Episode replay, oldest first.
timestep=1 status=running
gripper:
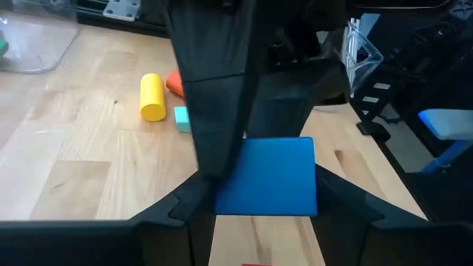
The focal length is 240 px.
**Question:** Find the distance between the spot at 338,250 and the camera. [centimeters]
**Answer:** 7.5 cm

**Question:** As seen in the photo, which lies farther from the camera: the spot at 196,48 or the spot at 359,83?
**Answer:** The spot at 359,83

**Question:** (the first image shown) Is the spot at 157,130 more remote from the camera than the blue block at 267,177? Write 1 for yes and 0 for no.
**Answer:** 1

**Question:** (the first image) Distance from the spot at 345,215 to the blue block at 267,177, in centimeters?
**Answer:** 2.9 cm

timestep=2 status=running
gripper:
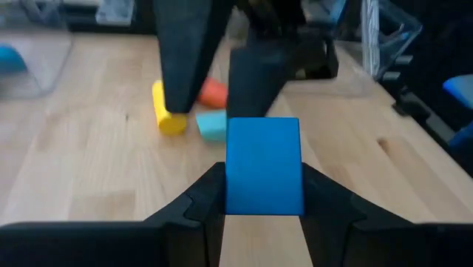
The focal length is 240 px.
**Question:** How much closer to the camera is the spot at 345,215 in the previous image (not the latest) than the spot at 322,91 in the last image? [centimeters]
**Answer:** 28.7 cm

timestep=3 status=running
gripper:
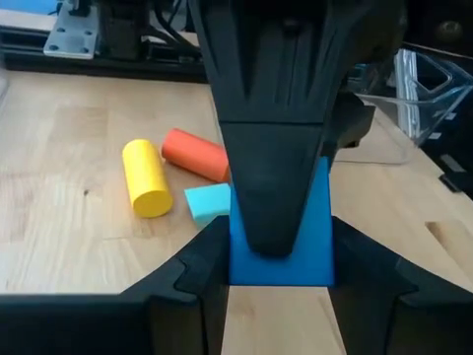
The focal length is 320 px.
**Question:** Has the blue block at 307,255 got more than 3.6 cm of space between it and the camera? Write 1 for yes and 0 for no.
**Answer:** 1

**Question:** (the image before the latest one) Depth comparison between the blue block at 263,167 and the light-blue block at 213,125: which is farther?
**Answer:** The light-blue block

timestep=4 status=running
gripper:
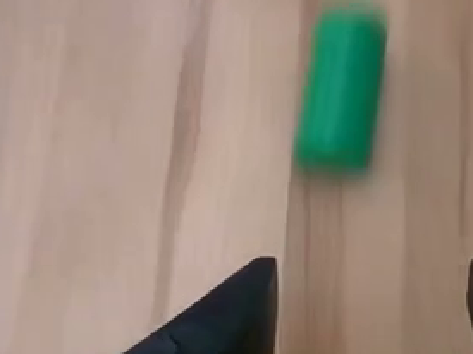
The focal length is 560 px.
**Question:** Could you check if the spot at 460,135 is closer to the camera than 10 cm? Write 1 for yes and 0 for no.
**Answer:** 0

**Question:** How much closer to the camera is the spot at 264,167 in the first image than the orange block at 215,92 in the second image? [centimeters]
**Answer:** 18.8 cm

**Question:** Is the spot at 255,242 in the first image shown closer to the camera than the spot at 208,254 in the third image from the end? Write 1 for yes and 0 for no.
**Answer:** 0

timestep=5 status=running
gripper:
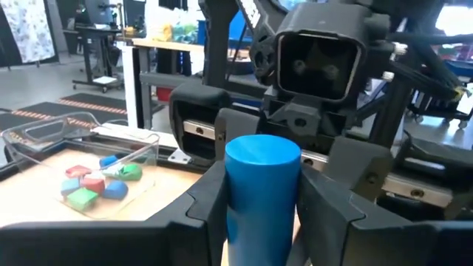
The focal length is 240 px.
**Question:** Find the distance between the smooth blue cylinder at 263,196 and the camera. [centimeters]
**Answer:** 8.8 cm

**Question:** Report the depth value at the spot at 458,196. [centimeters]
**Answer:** 12.2 cm

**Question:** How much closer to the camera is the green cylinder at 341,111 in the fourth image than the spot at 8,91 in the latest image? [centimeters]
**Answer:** 309.5 cm

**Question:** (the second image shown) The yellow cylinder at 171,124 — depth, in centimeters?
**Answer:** 24.6 cm

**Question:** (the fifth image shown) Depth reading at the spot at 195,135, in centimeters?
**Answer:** 19.0 cm

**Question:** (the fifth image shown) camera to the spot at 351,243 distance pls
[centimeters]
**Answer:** 6.0 cm

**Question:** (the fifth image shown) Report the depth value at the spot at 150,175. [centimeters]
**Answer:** 48.6 cm

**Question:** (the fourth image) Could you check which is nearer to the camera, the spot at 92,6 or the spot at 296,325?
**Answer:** The spot at 296,325

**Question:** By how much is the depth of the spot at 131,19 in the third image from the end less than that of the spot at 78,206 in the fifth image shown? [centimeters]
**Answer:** 6.6 cm

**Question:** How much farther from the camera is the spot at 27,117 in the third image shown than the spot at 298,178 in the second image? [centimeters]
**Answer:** 21.3 cm

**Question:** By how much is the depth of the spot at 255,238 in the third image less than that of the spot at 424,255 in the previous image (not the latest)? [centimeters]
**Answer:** 13.2 cm

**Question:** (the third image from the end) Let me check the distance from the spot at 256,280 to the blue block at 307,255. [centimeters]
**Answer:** 1.5 cm

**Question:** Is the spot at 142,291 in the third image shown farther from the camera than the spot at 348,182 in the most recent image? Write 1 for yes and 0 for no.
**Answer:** 0

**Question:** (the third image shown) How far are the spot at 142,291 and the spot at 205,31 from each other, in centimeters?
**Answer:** 6.8 cm

